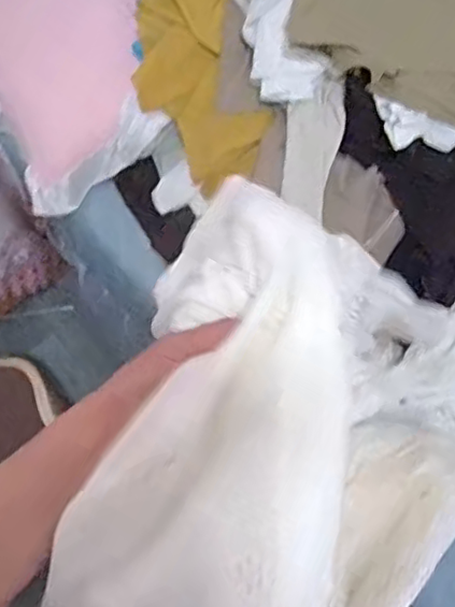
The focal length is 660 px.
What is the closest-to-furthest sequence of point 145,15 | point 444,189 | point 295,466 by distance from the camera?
point 295,466
point 444,189
point 145,15

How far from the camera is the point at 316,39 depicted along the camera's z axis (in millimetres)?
786

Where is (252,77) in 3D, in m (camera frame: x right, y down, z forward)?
(0.032, -0.291, 0.838)

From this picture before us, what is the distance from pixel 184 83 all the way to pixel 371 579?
65.8 cm

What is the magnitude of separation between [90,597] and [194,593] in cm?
5.9

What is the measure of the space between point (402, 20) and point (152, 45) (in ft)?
1.115

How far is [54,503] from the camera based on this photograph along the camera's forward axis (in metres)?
0.415

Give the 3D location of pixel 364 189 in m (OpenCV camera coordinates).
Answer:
(0.171, -0.143, 0.819)

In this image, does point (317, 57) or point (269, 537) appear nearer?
point (269, 537)

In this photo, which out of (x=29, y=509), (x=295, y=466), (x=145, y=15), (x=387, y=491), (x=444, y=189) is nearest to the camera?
(x=295, y=466)

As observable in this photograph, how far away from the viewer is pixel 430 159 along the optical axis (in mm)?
778

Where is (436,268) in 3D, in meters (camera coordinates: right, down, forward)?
(0.253, -0.043, 0.796)

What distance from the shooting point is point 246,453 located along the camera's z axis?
0.378 m

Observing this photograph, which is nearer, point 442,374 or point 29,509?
point 29,509

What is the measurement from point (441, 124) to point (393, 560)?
1.584 feet

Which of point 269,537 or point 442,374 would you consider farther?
point 442,374

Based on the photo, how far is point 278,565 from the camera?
369 mm

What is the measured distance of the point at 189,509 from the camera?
1.263 ft

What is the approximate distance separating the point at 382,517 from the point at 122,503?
28.7cm

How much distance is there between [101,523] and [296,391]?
13.4cm

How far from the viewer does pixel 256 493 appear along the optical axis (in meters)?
0.376

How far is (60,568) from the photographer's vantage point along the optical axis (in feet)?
1.270

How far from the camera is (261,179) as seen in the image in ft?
2.856
